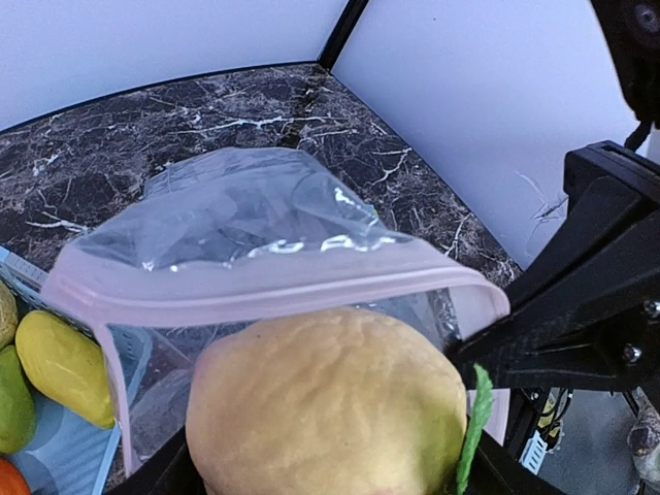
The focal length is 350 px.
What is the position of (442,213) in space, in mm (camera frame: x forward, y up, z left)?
(597, 61, -215)

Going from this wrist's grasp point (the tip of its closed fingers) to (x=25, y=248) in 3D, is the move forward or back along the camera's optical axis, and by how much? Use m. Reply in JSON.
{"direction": "forward", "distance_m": 0.189}

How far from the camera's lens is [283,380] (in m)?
0.068

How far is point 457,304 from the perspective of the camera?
8.5 centimetres

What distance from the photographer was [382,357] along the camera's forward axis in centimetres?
7.2

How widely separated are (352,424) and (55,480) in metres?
0.306

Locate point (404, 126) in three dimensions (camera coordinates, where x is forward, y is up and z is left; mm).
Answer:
(745, 273, -187)

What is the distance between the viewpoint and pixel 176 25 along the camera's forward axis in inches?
17.63

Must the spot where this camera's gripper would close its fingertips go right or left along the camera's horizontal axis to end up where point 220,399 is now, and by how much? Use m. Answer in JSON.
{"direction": "left", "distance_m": 0.024}

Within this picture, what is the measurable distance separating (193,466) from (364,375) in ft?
0.154

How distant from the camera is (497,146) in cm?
62.0

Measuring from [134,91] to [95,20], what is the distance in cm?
13.6

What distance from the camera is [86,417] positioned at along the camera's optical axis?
8.19 inches

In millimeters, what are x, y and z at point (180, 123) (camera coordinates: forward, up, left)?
(463, 181, 203)

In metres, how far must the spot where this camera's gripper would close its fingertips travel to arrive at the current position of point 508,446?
0.446

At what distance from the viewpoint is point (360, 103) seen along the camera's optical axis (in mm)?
694

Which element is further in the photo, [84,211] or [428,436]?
[84,211]

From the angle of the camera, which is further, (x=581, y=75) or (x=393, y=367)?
(x=581, y=75)

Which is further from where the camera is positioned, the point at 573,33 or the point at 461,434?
the point at 573,33

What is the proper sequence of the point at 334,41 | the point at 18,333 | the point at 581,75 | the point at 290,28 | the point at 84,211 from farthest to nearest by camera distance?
the point at 334,41
the point at 290,28
the point at 581,75
the point at 84,211
the point at 18,333

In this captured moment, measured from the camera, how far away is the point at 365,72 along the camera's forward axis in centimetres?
75.1

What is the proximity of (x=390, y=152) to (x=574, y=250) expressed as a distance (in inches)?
22.90

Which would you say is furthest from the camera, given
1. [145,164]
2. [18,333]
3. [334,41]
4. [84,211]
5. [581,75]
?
[334,41]

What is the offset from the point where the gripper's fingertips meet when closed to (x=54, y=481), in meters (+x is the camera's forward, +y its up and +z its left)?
(0.098, -0.140, 0.225)

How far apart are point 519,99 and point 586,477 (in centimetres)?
69.9

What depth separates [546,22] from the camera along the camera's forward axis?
0.446 m
